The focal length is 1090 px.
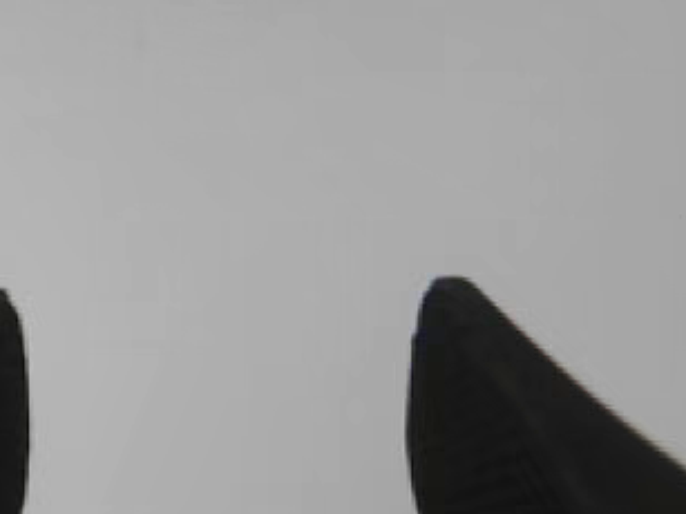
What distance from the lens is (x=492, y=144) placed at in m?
0.424

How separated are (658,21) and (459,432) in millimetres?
394

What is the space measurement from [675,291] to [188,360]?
0.170 meters

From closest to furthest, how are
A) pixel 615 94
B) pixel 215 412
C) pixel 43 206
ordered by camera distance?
pixel 215 412, pixel 43 206, pixel 615 94

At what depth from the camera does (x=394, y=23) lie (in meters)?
0.452

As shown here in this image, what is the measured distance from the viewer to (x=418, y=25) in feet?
1.484

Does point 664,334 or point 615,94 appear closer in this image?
point 664,334

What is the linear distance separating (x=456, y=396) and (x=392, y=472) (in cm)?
25.4

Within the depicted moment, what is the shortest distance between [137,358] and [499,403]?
0.929 ft

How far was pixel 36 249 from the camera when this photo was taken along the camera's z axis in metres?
0.383

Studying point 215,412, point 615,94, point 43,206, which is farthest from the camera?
point 615,94

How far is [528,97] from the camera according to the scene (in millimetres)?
437

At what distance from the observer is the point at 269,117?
422mm

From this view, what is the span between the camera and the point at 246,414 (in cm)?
36.0

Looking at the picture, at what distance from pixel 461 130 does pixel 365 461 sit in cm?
13.8

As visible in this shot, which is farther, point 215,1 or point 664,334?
point 215,1

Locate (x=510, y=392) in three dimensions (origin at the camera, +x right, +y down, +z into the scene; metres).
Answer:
(0.014, 0.011, 0.097)

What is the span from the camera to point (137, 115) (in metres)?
0.417

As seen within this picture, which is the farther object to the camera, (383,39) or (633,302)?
(383,39)

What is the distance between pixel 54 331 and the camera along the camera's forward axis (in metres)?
0.368

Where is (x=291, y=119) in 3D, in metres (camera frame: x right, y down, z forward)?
(-0.020, -0.053, 0.423)

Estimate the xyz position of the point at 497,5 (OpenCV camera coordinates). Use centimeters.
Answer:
(6.5, -10.6, 46.2)

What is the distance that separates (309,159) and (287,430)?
107mm
